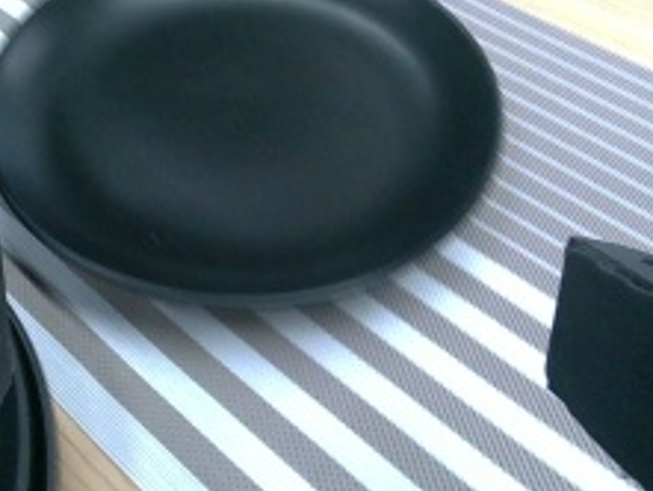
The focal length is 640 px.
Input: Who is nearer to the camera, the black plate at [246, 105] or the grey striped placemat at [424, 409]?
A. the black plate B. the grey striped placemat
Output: B.
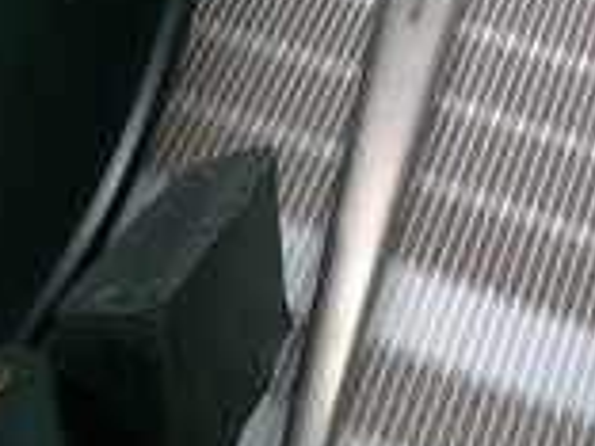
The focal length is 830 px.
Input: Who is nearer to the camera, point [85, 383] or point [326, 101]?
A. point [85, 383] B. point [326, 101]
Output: A.
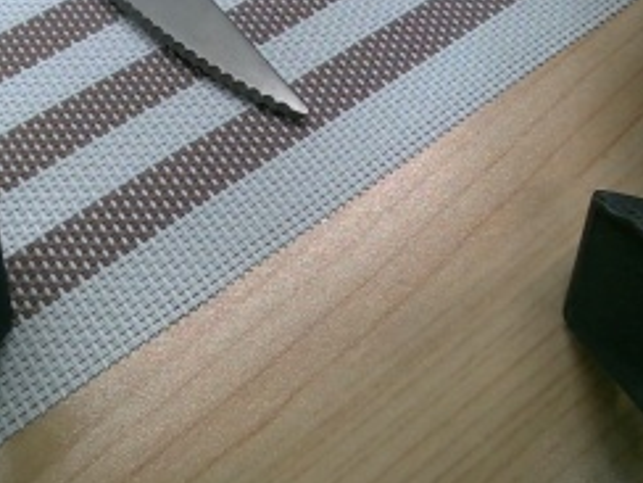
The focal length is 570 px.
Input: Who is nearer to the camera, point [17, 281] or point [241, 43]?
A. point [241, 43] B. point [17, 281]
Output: B.
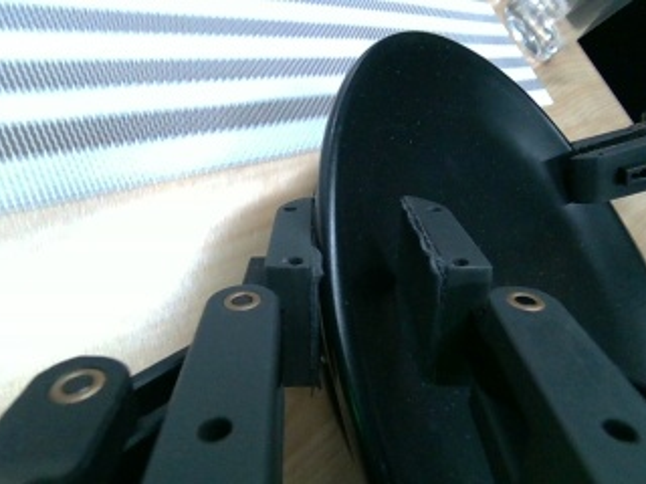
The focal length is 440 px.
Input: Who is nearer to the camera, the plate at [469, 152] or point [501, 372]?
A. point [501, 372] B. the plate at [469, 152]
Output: A.
